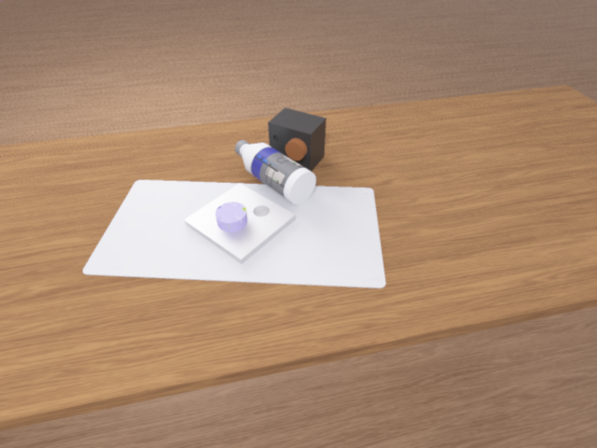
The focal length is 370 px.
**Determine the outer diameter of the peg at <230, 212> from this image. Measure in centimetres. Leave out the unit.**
5.1

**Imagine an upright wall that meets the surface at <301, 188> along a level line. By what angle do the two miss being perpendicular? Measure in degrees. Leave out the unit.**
90

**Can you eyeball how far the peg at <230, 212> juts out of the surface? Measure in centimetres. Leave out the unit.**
2.0

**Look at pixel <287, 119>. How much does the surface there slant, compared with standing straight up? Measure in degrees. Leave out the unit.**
90

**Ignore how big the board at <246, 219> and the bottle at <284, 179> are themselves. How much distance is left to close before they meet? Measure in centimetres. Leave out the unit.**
1.6

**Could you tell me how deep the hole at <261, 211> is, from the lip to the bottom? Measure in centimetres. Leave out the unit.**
1.0

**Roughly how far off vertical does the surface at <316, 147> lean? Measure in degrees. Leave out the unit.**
0

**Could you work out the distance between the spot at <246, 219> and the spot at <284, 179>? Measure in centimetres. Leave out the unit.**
9.4

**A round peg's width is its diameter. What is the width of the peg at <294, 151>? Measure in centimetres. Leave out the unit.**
3.9

